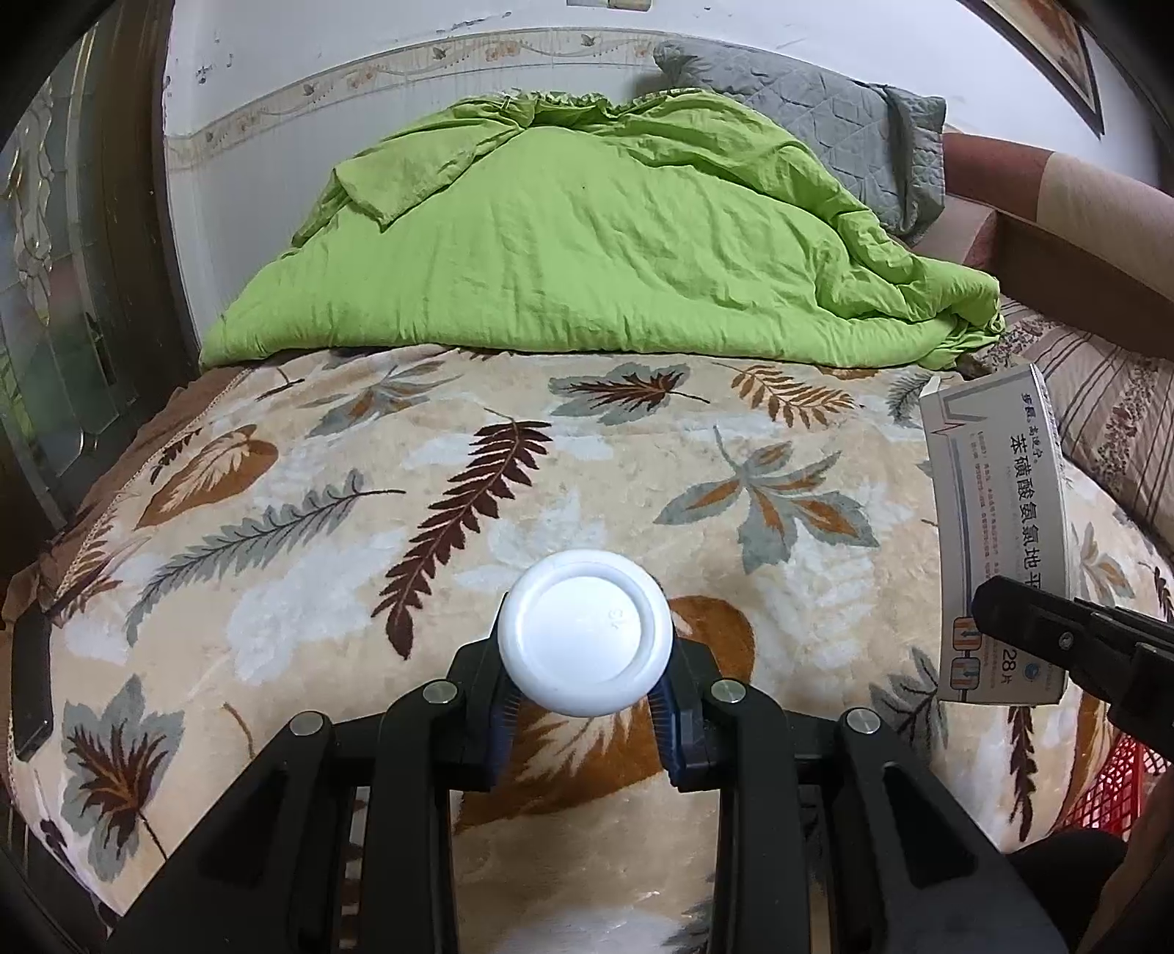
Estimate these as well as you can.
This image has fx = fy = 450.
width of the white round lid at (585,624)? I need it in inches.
The breadth of the white round lid at (585,624) is about 1.2 in.
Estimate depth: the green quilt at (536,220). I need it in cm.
Along the camera's viewing axis, the green quilt at (536,220) is 51.4 cm out.
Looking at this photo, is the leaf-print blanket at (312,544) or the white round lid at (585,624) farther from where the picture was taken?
Comparing the leaf-print blanket at (312,544) with the white round lid at (585,624), the object at greater depth is the leaf-print blanket.
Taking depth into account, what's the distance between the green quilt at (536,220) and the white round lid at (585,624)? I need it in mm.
Straight-line distance, the green quilt at (536,220) to the white round lid at (585,624): 580 mm.
